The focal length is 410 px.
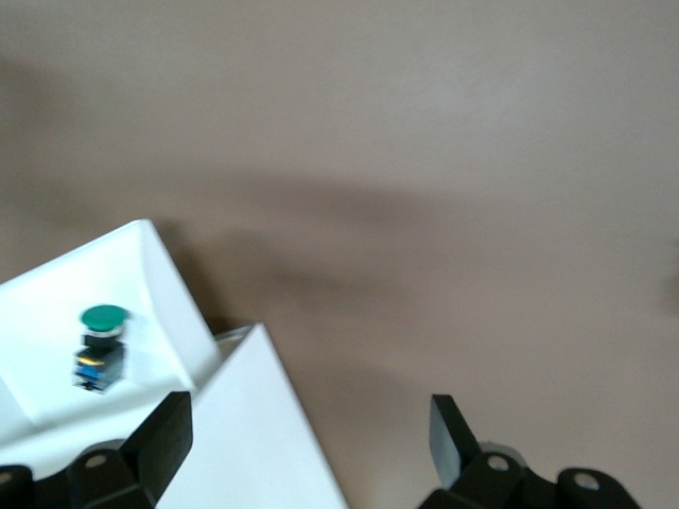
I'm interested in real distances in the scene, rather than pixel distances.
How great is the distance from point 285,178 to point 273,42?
129mm

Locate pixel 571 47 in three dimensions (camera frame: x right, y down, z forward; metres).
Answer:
(0.200, -0.183, 0.355)

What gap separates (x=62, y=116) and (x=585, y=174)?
0.540 metres

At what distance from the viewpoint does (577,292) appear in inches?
16.24

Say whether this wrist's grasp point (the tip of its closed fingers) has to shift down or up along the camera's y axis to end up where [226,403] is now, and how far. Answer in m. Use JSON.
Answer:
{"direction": "down", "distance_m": 0.069}

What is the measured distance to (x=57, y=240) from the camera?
48.3cm

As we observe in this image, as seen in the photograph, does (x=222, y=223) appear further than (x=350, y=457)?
No

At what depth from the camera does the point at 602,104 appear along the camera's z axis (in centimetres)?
36.4

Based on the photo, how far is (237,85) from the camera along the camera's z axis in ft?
1.330

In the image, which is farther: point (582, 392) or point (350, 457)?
point (350, 457)

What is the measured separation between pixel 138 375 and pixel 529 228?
426 millimetres

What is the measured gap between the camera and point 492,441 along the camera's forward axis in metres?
0.473

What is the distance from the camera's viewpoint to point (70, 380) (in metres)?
0.441

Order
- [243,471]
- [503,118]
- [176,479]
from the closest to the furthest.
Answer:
[176,479]
[243,471]
[503,118]

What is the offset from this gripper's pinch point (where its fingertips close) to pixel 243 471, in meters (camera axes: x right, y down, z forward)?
(-0.074, 0.126, 0.187)

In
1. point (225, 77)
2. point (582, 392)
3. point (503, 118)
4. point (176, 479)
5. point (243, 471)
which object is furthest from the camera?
point (582, 392)

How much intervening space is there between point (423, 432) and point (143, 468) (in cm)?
42.6

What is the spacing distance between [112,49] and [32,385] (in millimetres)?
374

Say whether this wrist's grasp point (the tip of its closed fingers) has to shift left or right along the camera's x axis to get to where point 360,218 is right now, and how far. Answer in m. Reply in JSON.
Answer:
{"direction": "right", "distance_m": 0.029}

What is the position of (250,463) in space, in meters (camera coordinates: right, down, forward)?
(-0.081, 0.186, 0.364)

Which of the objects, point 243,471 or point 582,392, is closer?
point 243,471

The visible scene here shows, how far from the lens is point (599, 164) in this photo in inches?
14.86

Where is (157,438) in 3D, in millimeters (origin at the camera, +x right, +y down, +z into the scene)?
(-55, 54, 122)

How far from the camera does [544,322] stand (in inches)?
16.77

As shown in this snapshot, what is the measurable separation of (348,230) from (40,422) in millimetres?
416

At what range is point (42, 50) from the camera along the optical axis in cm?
42.3

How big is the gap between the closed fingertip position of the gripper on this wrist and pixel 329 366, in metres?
0.321
